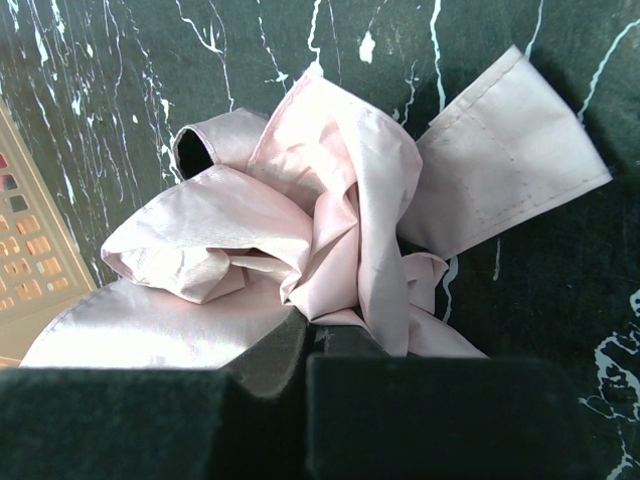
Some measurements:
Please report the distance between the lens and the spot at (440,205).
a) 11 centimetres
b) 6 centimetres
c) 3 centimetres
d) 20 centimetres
a
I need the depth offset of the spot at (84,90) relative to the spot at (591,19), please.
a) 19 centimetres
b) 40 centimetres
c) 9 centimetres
a
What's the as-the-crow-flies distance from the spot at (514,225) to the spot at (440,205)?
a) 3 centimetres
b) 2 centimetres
b
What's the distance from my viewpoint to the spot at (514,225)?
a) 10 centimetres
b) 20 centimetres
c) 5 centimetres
a
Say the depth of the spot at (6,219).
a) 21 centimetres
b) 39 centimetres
b
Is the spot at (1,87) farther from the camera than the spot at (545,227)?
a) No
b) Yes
b
